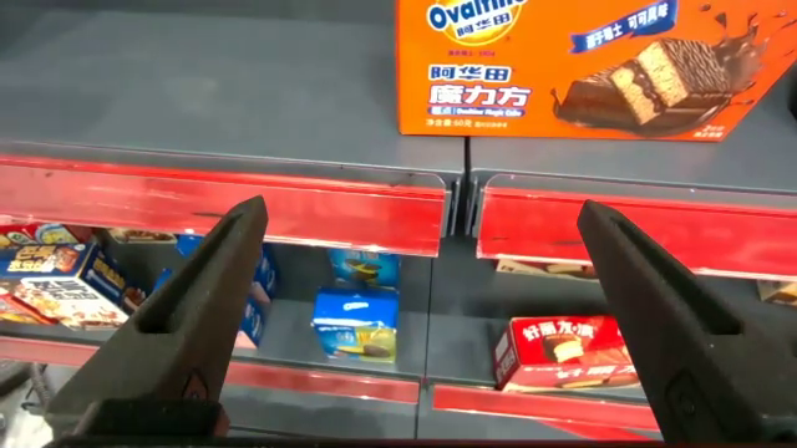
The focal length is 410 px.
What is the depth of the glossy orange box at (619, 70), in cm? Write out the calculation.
Actual size ≈ 17.1 cm
Opposite edges: (397, 70), (785, 70)
Size in the image = 785 - 397 = 388 px
Distance = focal length * actual size / size in the image = 410 * 17.1 / 388 = 18.1 cm
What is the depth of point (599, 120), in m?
0.208
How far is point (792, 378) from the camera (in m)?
0.068
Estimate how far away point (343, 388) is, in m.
0.555
